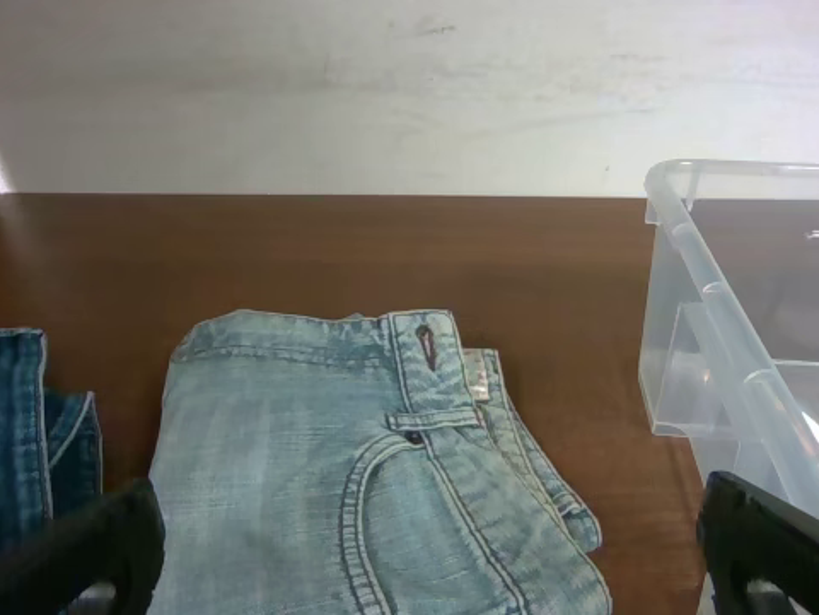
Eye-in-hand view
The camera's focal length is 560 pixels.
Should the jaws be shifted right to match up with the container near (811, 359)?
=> Yes
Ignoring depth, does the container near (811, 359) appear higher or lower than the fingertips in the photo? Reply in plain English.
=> The container near (811, 359) is higher in the photo.
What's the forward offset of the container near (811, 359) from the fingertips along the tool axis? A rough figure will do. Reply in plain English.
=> The gripper's remaining advance to be level with the container near (811, 359) is 0.24 m.
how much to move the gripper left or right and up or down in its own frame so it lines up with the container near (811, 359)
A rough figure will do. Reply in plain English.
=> To center the container near (811, 359) on the tool axis, the gripper moves 0.25 m to the right and 0.12 m down.
